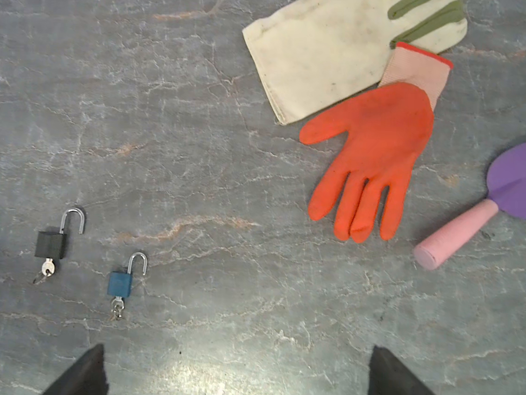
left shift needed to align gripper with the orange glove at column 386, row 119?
No

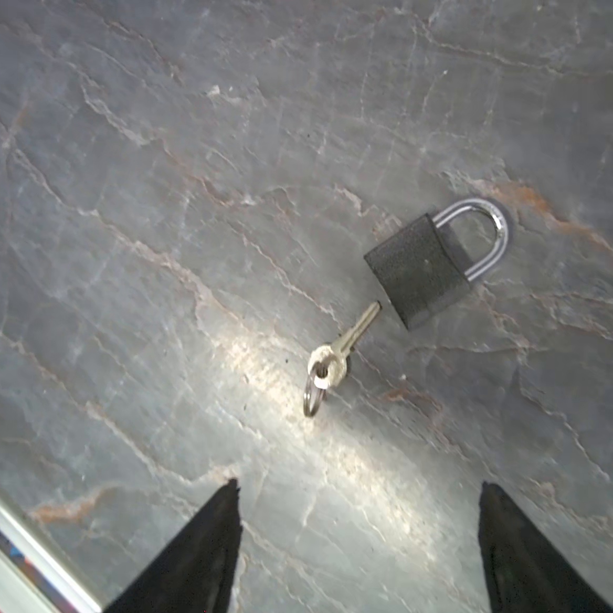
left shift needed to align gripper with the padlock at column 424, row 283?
No

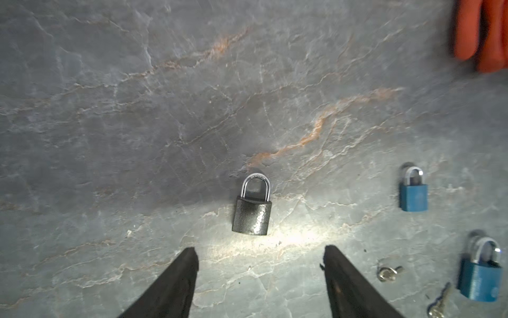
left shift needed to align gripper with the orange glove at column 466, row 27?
No

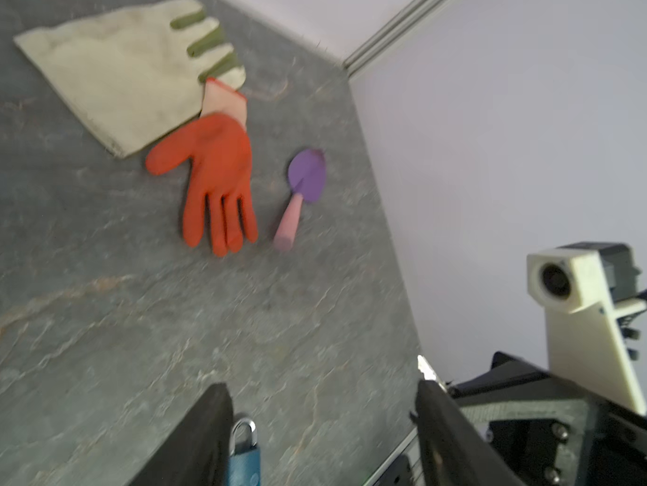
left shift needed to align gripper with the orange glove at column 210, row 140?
Yes

